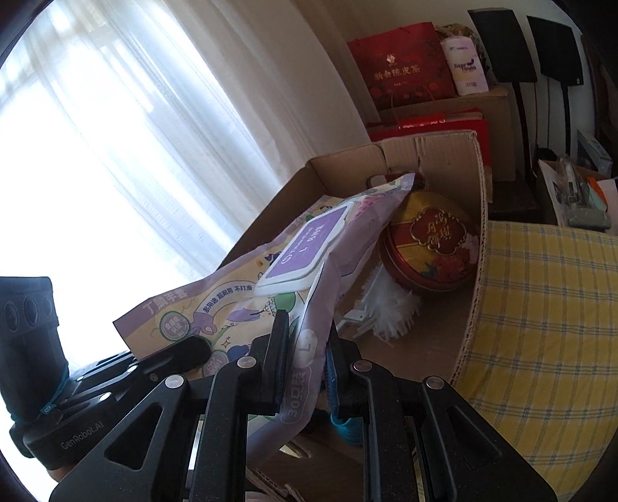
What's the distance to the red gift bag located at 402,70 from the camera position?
~39.5 centimetres

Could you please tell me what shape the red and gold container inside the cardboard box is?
The red and gold container is round.

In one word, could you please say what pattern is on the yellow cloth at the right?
Checked

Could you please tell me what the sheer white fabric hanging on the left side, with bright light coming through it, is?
It is a curtain.

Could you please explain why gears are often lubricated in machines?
Lubrication reduces friction and wear between the gear teeth, helping them run smoothly and last longer.

